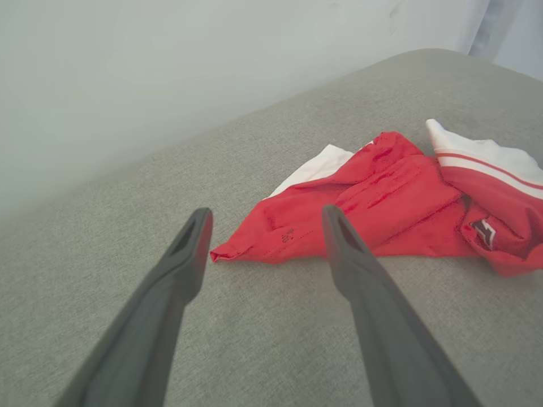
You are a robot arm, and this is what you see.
Guess how far the spot at pixel (153, 293) is from the lens.
Answer: 7 cm
Guess how far the garment at (400, 210) is from the lens.
Answer: 23 cm
Guess how far the spot at pixel (542, 188) is from the lens.
Answer: 20 cm
